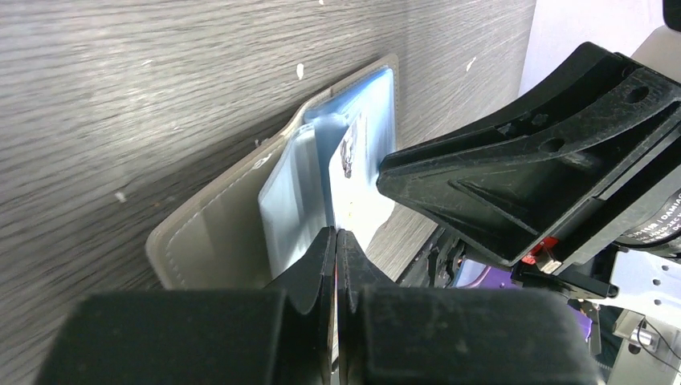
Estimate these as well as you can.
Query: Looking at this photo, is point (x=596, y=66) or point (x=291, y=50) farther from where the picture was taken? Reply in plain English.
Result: Of point (x=596, y=66) and point (x=291, y=50), the one farther from the camera is point (x=596, y=66).
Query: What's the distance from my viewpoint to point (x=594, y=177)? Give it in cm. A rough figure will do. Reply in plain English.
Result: By my estimate, point (x=594, y=177) is 15 cm from the camera.
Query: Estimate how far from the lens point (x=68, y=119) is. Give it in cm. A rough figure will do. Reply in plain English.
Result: Point (x=68, y=119) lies at roughly 8 cm from the camera.
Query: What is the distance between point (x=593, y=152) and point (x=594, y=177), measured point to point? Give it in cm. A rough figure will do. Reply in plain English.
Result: The 3D distance between point (x=593, y=152) and point (x=594, y=177) comes to 1 cm.
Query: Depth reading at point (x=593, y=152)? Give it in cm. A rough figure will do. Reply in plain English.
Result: Point (x=593, y=152) is at a depth of 15 cm.
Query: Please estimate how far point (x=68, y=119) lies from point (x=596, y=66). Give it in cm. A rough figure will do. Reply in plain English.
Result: The distance from point (x=68, y=119) to point (x=596, y=66) is 20 cm.
